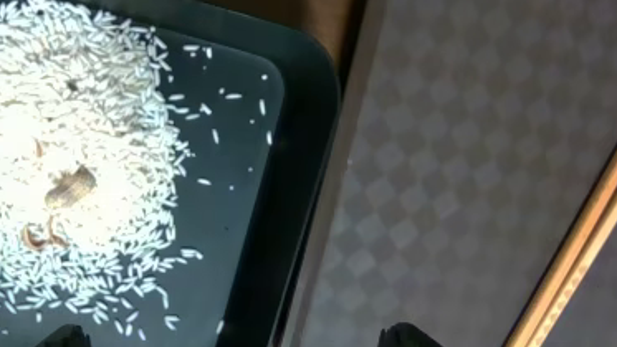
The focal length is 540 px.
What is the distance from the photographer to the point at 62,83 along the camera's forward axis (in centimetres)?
20.0

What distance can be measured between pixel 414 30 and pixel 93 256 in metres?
0.173

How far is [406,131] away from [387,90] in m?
0.021

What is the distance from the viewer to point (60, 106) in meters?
0.201

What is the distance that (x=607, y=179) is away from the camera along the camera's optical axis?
0.295 m

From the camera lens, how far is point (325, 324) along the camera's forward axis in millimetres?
262

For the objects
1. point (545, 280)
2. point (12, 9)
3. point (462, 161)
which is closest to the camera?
point (12, 9)

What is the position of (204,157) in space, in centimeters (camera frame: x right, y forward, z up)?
(-4.5, 22.9, 0.7)

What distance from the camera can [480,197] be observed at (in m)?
0.275

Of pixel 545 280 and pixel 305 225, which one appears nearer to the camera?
pixel 305 225

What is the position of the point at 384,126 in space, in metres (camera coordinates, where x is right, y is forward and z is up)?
(0.034, 0.252, 0.022)

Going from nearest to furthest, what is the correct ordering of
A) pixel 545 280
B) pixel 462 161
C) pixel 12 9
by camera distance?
pixel 12 9 < pixel 462 161 < pixel 545 280

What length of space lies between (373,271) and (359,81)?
9.1cm

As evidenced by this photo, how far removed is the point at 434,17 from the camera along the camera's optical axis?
249mm

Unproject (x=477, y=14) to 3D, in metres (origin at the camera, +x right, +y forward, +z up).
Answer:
(0.076, 0.255, 0.073)

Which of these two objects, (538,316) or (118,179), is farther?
(538,316)

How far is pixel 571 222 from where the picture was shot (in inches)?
11.59

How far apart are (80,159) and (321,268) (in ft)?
0.394

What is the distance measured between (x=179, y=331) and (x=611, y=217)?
226 millimetres

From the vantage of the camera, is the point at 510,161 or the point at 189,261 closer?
the point at 189,261

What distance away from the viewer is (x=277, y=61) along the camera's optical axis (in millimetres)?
227

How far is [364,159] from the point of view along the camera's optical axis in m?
0.252
